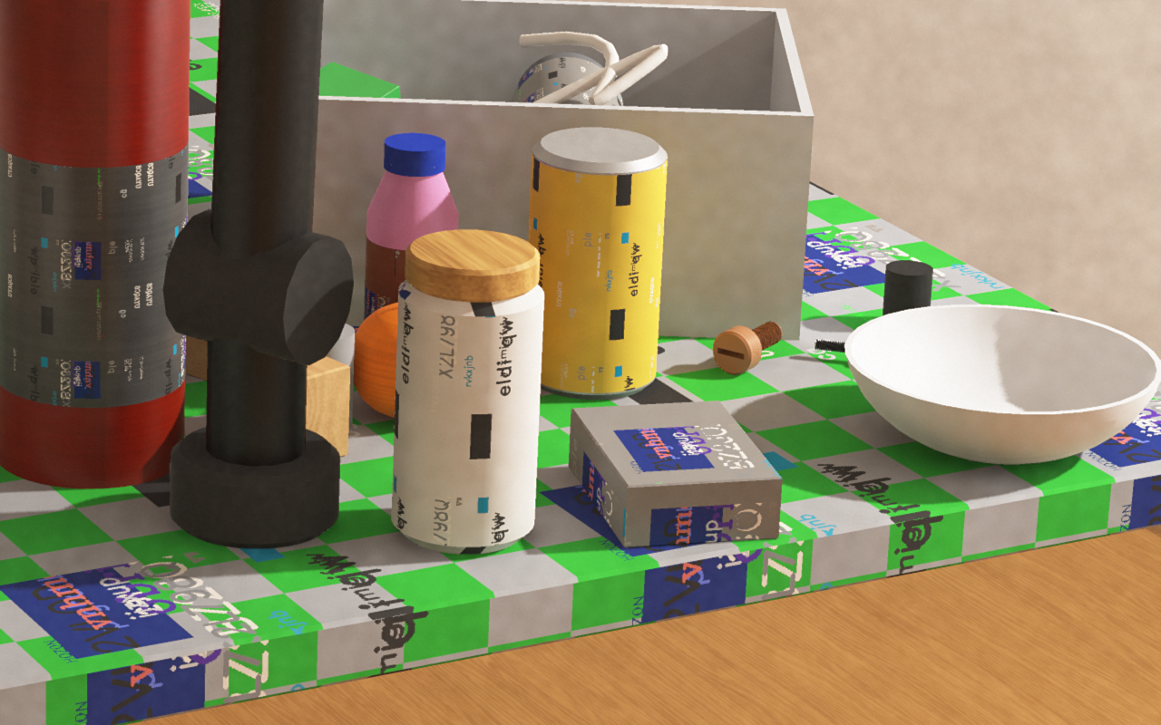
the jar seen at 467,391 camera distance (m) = 1.96
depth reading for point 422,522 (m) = 1.99
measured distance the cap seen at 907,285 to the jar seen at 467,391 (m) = 0.40
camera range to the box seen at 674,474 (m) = 2.01
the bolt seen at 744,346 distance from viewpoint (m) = 2.22
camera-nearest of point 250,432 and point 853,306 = point 250,432
